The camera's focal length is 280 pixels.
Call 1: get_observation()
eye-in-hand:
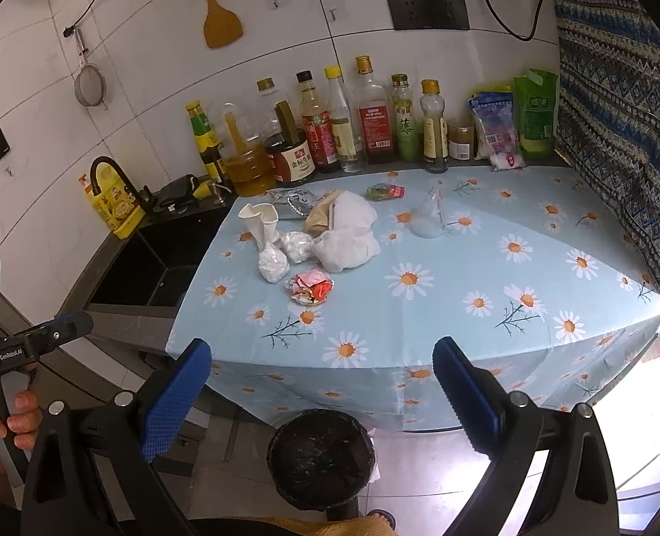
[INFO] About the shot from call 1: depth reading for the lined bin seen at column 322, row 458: 24.0 inches
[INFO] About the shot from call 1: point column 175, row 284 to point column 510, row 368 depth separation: 19.6 inches
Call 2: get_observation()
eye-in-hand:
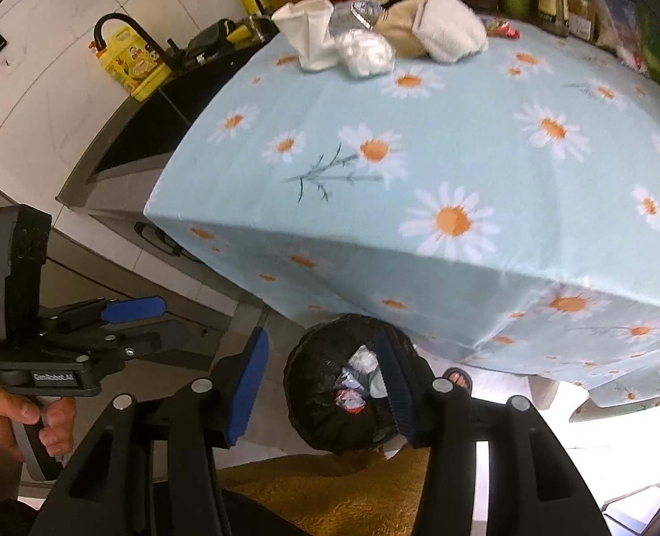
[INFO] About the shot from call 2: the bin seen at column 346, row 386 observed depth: 20.7 inches
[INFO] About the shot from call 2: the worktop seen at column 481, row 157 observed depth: 5.9 inches
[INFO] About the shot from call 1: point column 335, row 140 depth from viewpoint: 21.9 inches
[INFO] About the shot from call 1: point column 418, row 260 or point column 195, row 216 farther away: point column 195, row 216
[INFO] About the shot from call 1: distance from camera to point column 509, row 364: 11.1 inches
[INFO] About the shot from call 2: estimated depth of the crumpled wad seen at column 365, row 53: 7.4 inches
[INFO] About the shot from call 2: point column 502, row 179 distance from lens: 5.5 inches
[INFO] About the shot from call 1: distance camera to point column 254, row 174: 24.1 inches
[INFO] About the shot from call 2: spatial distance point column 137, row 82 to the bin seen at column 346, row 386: 35.6 inches
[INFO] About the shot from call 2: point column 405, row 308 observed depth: 10.1 inches
